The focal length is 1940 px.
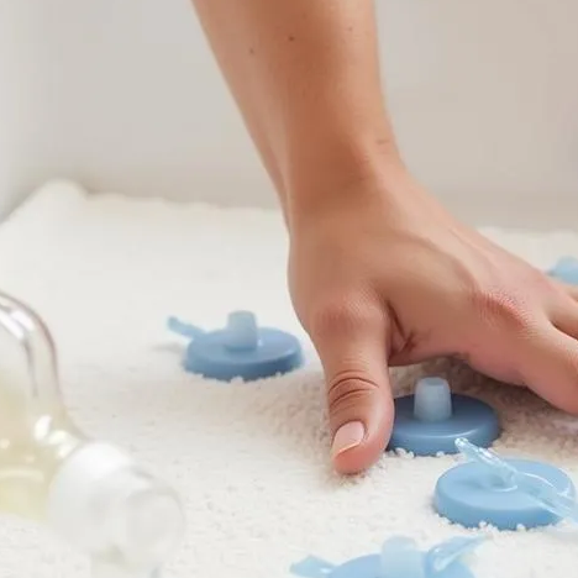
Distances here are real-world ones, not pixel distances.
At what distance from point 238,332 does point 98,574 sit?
14.6 inches

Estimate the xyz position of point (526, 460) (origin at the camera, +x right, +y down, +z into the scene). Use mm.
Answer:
(111, 80, 916)

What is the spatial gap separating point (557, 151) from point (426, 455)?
0.40 meters

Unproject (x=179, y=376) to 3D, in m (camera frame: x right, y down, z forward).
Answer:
(-0.06, 0.05, 1.06)

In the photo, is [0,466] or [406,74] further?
[406,74]

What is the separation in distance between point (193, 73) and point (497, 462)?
0.53 metres

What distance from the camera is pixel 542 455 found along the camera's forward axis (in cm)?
93

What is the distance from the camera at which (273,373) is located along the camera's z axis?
3.42 ft

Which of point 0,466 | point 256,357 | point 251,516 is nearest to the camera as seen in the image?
point 0,466

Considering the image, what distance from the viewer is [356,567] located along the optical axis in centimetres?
80

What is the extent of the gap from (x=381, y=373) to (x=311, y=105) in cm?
15

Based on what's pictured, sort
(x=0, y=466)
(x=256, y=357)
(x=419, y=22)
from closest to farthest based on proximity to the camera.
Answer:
(x=0, y=466), (x=256, y=357), (x=419, y=22)

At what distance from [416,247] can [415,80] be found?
0.36 m

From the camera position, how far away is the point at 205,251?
1254mm

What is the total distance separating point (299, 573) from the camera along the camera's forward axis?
0.81 metres

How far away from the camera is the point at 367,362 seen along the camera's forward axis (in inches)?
36.4

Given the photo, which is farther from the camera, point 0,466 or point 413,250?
point 413,250

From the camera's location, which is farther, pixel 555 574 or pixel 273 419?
pixel 273 419

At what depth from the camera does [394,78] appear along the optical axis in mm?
1296

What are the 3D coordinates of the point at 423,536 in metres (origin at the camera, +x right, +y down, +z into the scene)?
(0.06, 0.11, 0.85)

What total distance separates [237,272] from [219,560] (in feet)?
1.30

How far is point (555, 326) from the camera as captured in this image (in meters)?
0.97

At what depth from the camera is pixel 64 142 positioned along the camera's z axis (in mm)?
1356
